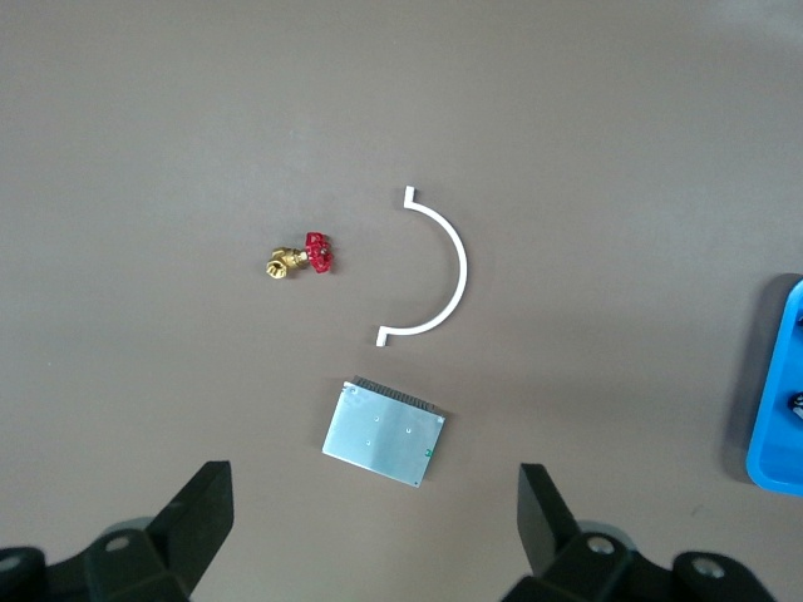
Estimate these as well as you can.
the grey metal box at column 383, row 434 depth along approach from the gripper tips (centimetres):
42
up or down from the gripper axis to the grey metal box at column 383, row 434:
down
